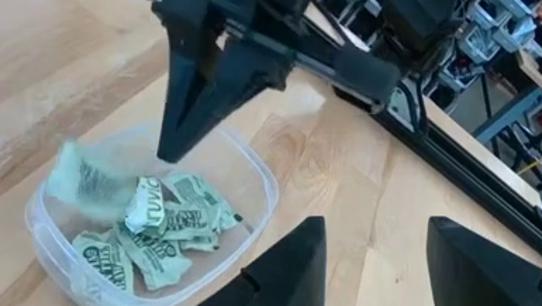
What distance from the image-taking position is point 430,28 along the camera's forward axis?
47.3 cm

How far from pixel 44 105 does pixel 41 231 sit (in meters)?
0.12

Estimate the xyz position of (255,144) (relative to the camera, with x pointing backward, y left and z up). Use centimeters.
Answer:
(-40.8, 1.2, 0.7)

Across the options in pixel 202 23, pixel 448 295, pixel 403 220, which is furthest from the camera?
pixel 403 220

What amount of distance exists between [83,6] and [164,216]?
0.21 m

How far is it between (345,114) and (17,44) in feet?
1.06

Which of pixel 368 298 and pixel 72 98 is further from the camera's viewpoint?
pixel 368 298

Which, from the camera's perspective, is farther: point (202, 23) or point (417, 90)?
point (417, 90)

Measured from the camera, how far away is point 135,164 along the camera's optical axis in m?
0.32

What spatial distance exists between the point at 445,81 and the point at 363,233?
1814 mm

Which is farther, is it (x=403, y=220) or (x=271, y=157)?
(x=403, y=220)

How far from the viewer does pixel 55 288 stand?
24.8 cm

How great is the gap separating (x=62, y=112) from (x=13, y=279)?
0.395ft

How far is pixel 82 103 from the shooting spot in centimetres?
33.3

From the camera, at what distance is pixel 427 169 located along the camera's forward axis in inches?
21.81

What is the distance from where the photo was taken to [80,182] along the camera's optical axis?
261 millimetres

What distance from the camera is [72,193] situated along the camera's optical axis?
10.05 inches

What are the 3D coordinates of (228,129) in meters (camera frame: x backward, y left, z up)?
(-0.398, 0.034, 0.020)

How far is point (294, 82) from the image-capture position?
1.677ft

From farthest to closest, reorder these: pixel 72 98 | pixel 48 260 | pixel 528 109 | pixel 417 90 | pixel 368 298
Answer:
1. pixel 528 109
2. pixel 417 90
3. pixel 368 298
4. pixel 72 98
5. pixel 48 260

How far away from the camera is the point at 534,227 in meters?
0.59

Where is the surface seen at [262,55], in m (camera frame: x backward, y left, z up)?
(-0.231, 0.003, 0.049)

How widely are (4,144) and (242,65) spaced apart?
153mm
